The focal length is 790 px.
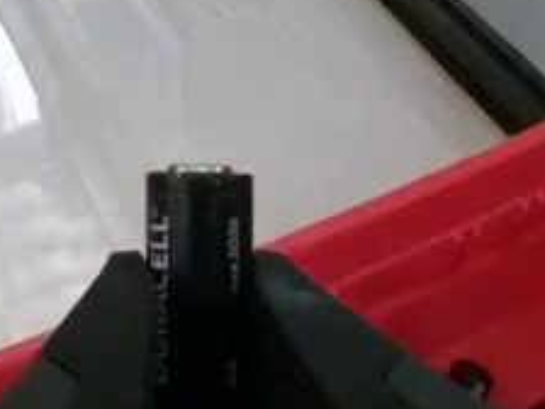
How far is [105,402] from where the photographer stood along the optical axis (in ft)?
0.21

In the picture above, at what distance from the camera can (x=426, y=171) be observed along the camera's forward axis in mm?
353

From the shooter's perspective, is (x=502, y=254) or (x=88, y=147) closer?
(x=502, y=254)

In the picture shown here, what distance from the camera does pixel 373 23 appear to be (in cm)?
41.2

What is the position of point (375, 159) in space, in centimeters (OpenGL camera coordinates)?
(4.3, 2.0, -35.6)

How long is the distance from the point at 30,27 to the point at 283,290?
0.35 meters

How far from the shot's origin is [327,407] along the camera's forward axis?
0.07m

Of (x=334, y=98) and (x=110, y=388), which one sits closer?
(x=110, y=388)

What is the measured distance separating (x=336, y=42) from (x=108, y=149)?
0.424 feet

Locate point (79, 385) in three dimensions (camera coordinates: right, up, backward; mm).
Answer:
(-17, -16, -67)

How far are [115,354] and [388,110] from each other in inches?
12.28

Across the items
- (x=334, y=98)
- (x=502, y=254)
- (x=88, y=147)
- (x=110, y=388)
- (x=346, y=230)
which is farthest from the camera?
(x=334, y=98)

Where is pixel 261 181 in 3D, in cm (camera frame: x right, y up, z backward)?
(-0.6, 1.0, -34.4)

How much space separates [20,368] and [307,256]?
0.08 metres

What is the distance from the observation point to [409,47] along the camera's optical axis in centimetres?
40.1

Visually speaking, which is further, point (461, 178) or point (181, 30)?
point (181, 30)

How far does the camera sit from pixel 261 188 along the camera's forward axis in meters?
0.34

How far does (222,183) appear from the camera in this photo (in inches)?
3.87

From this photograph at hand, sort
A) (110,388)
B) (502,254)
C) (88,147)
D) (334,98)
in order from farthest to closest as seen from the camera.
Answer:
(334,98), (88,147), (502,254), (110,388)

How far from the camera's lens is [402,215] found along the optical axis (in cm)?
21.9

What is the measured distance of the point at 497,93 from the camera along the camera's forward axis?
1.209 ft

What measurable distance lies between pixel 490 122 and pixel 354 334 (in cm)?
30.7
